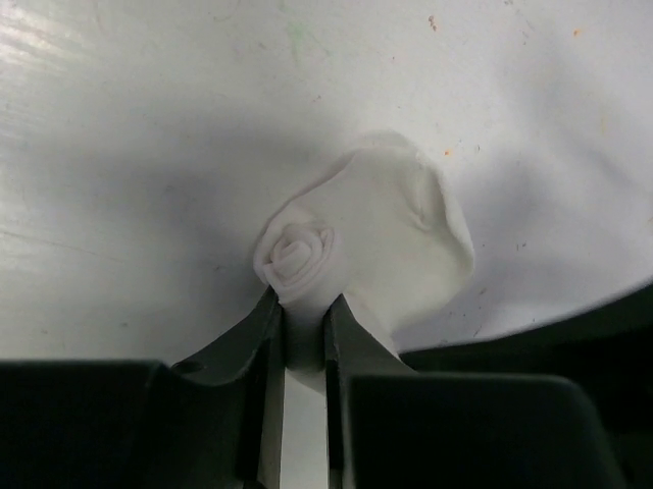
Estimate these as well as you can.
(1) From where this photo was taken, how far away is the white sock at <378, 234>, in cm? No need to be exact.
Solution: 16 cm
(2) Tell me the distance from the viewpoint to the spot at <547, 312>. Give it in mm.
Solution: 289 mm
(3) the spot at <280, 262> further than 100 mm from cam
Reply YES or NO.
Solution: YES
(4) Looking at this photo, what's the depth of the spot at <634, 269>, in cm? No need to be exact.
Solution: 35 cm
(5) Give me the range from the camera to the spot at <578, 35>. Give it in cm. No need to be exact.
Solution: 22 cm
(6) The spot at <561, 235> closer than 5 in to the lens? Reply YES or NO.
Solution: NO
